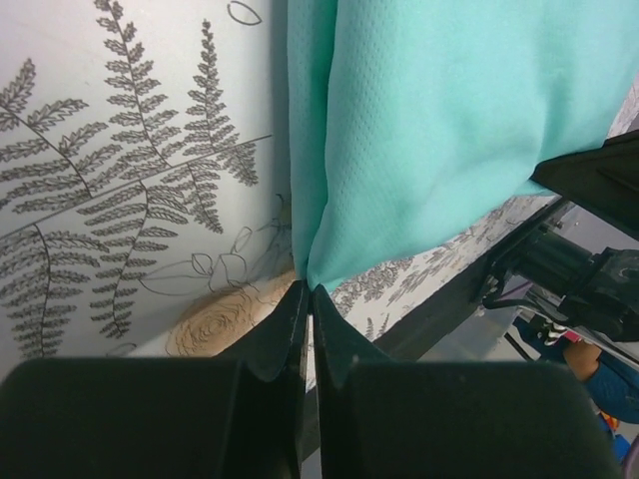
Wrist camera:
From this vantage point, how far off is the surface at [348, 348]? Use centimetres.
Approx. 8.3 cm
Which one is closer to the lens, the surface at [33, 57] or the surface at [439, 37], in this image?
The surface at [33, 57]
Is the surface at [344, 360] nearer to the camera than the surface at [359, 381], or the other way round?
The surface at [359, 381]
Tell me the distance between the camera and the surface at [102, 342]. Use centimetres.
Approx. 11.9 cm
